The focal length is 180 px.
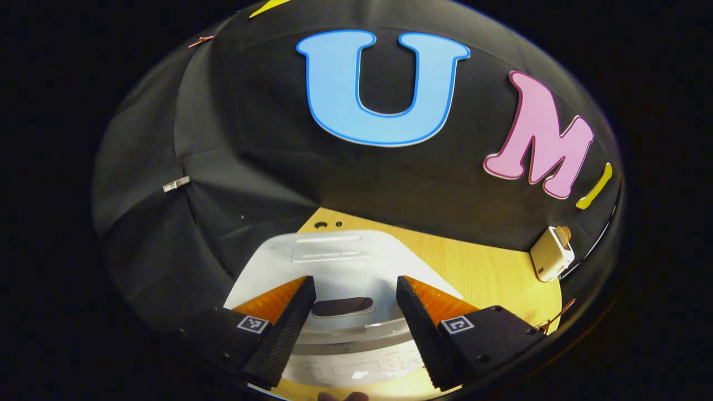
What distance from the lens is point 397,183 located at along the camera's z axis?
1.380ft

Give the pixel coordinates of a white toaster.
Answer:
[551, 254]

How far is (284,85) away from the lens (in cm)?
28.6

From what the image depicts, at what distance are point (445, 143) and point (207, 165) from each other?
694 mm

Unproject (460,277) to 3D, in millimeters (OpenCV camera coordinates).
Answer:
(301, 240, 407)

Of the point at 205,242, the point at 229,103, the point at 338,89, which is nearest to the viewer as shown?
the point at 338,89

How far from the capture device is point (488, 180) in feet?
1.06

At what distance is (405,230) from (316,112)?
46.3 centimetres

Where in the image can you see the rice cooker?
(340,268)

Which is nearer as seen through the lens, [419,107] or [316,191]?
[419,107]

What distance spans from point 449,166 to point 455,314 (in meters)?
0.34

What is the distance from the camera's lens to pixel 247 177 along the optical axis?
21.03 inches

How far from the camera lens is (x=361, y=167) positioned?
41.4 cm

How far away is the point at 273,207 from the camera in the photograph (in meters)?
0.62

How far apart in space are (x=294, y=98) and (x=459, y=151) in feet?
1.22

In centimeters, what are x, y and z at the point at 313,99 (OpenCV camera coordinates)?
(-8.5, -24.0, 30.0)

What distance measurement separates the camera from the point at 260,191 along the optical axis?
1.879ft

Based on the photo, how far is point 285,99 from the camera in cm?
31.5

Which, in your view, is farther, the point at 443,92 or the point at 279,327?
the point at 443,92
